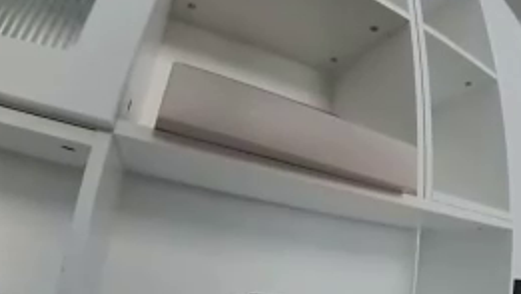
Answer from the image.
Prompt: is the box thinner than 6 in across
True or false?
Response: True.

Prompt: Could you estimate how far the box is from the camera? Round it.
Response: About 12 in from the camera.

